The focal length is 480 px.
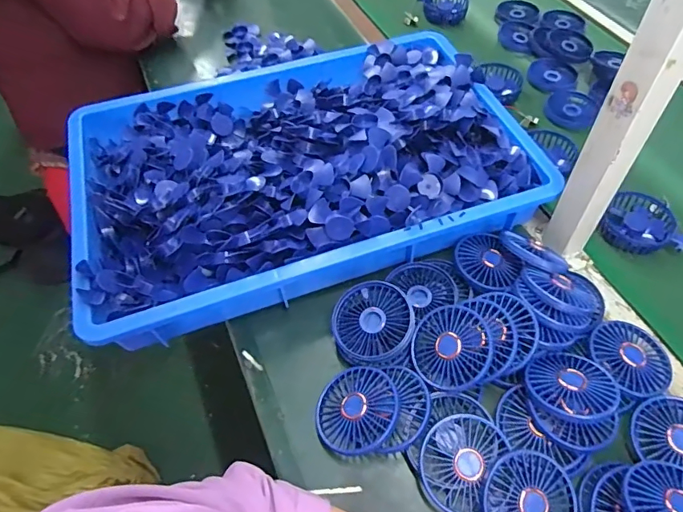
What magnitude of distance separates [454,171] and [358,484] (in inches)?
14.14

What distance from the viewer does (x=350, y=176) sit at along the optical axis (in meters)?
0.554

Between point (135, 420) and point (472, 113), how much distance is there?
1.086 metres

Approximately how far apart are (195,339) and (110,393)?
235 mm

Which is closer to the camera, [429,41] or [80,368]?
[429,41]

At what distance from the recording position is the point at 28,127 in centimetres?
110.6

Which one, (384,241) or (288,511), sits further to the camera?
(384,241)

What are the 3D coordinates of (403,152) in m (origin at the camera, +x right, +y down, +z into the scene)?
(0.077, -0.128, 0.590)

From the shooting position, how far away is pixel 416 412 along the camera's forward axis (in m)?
0.485

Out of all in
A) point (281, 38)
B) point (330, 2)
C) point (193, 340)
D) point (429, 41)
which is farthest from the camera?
point (193, 340)

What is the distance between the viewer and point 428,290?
22.14 inches

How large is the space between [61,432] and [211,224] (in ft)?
3.027

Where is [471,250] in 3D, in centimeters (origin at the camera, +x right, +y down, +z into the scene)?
(15.9, -0.7, 57.6)

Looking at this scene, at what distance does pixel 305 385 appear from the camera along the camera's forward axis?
53.0 centimetres

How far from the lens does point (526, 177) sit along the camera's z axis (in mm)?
580

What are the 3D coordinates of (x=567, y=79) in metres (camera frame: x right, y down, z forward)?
(0.385, -0.301, 0.790)

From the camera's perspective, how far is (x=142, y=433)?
120.6cm

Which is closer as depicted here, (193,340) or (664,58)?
(664,58)

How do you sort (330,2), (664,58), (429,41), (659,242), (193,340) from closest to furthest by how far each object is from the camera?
(664,58) < (659,242) < (429,41) < (330,2) < (193,340)

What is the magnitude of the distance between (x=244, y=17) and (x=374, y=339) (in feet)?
2.434

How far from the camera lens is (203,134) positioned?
2.236 feet

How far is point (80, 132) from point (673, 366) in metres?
0.777

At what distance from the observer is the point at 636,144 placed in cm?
45.5
